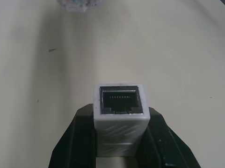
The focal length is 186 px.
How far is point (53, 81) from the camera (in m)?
0.12
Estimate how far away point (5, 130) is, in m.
0.10
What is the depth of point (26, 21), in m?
0.17
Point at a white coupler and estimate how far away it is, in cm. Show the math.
Pixel: (120, 116)
Edges: (93, 120), (149, 120)
Size in pixels = 149 - 93 = 56 px
Real size ~ 2.1 cm
Distance = focal length * real size / size in pixels = 186 * 2.1 / 56 = 7.0 cm
